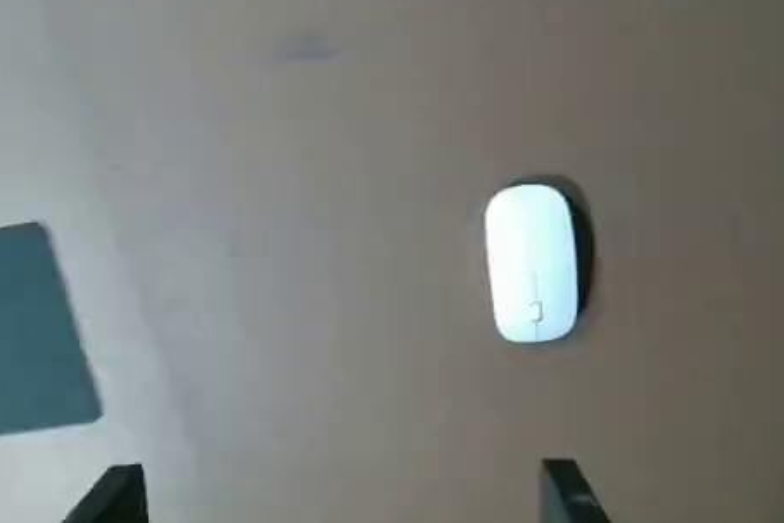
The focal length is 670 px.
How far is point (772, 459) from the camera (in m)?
0.49
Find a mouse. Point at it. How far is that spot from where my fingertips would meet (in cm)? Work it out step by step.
Where the fingertips would meet: at (349, 466), depth ≈ 15.6 cm
Mouse: at (532, 259), depth ≈ 45.2 cm
Ahead = object depth - fingertip depth = 45.2 - 15.6 = 29.6 cm
Right of the fingertips ≈ 10.8 cm
Down from the fingertips ≈ -3.6 cm
Straight-line distance = √(ahead² + right² + down²) = √(29.6² + 10.8² + (-3.6)²) = 31.7 cm
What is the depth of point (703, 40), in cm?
43.4
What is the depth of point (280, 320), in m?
0.50
